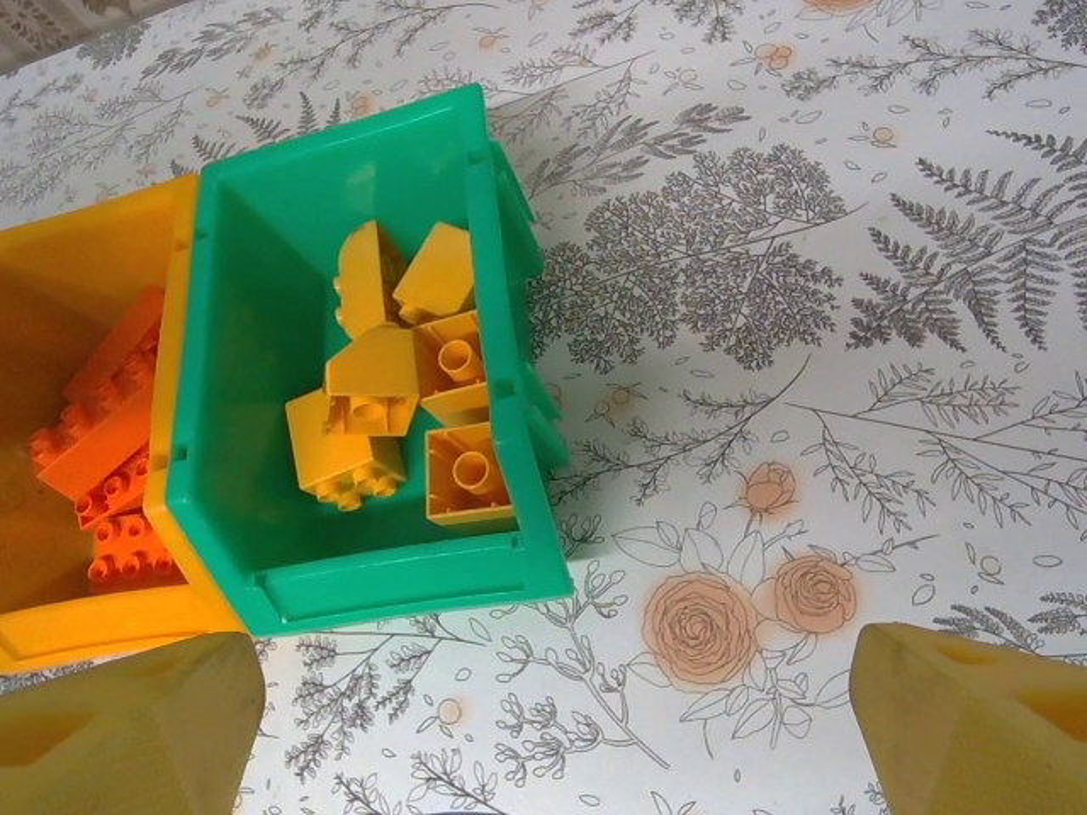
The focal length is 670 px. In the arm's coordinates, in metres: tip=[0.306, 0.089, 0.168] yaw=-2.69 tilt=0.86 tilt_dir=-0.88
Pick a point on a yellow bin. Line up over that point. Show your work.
Yellow bin: at (77, 267)
Going straight down, the gripper lands at: (673, 670)
Gap right in the picture ≈ -0.241 m
Gap up in the picture ≈ 0.172 m
Picture right, in the arm's axes = (cos(yaw), sin(yaw)) = (cos(-2.69), sin(-2.69)) = (-0.900, -0.436)
Picture up, in the arm's axes = (-sin(yaw), cos(yaw)) = (0.436, -0.900)
Move = gap right × picture right + gap up × picture up = -0.241 × (-0.900, -0.436) + 0.172 × (0.436, -0.900) = (0.292, -0.050) m
New position = tip + move = (0.306, 0.089) + (0.292, -0.050) = (0.598, 0.039) m
Length of the move = √(0.292² + (-0.050)²) = 0.296 m
Lined up to begin with (within 0.02 m)? 0.296 ≥ 0.02, so no
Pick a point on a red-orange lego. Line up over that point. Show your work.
Red-orange lego: at (104, 428)
Going straight down, the gripper lands at: (673, 670)
Gap right in the picture ≈ -0.219 m
Gap up in the picture ≈ 0.098 m
Picture right, in the arm's axes = (cos(yaw), sin(yaw)) = (cos(-2.69), sin(-2.69)) = (-0.900, -0.436)
Picture up, in the arm's axes = (-sin(yaw), cos(yaw)) = (0.436, -0.900)
Move = gap right × picture right + gap up × picture up = -0.219 × (-0.900, -0.436) + 0.098 × (0.436, -0.900) = (0.240, 0.007) m
New position = tip + move = (0.306, 0.089) + (0.240, 0.007) = (0.546, 0.096) m
Length of the move = √(0.240² + 0.007²) = 0.240 m
Lined up to begin with (within 0.02 m)? 0.240 ≥ 0.02, so no
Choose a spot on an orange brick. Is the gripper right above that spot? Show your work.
Orange brick: at (138, 330)
Going straight down, the gripper lands at: (673, 670)
Gap right in the picture ≈ -0.227 m
Gap up in the picture ≈ 0.150 m
Picture right, in the arm's axes = (cos(yaw), sin(yaw)) = (cos(-2.69), sin(-2.69)) = (-0.900, -0.436)
Picture up, in the arm's axes = (-sin(yaw), cos(yaw)) = (0.436, -0.900)
Move = gap right × picture right + gap up × picture up = -0.227 × (-0.900, -0.436) + 0.150 × (0.436, -0.900) = (0.270, -0.036) m
New position = tip + move = (0.306, 0.089) + (0.270, -0.036) = (0.576, 0.053) m
Length of the move = √(0.270² + (-0.036)²) = 0.272 m
Lined up (within 0.02 m)? 0.272 ≥ 0.02, so no
